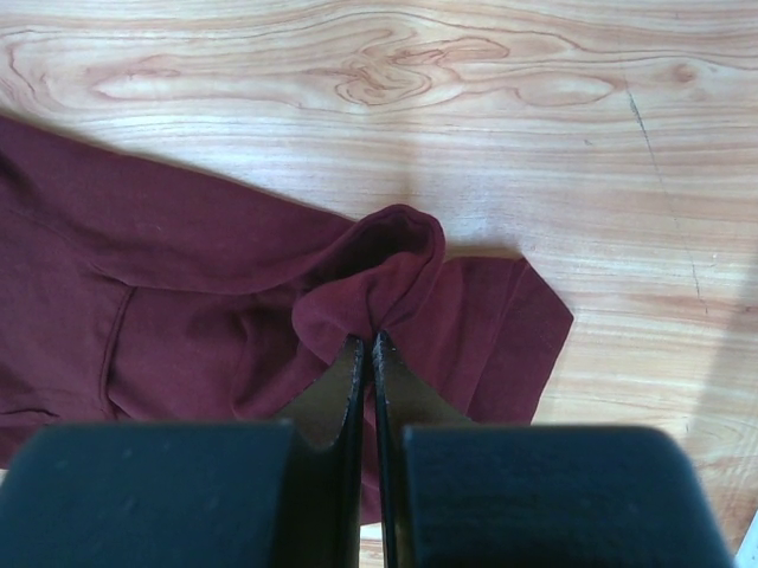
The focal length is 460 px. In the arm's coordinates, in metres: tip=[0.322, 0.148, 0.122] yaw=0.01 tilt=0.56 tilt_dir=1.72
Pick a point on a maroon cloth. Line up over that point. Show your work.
Maroon cloth: at (169, 292)
Going straight down, the gripper lands at: (377, 312)
Offset right in the image ~ -0.119 m
Offset up in the image ~ -0.016 m (measured in the arm's xy plane; from this camera angle, the point appears above the landing spot)
Image right, in the arm's axes = (cos(yaw), sin(yaw)) = (cos(0.01), sin(0.01)) = (1.000, 0.010)
Image up, in the arm's axes = (-sin(yaw), cos(yaw)) = (-0.010, 1.000)
Move = offset right * image right + offset up * image up = -0.119 * (1.000, 0.010) + (-0.016) * (-0.010, 1.000) = (-0.119, -0.017) m
Target = tip + move = (0.322, 0.148) + (-0.119, -0.017) = (0.203, 0.131) m
Distance to move = sqrt((-0.119)**2 + (-0.017)**2) = 0.120 m
Lined up before the move (within 0.02 m)? 0.120 >= 0.02, so no
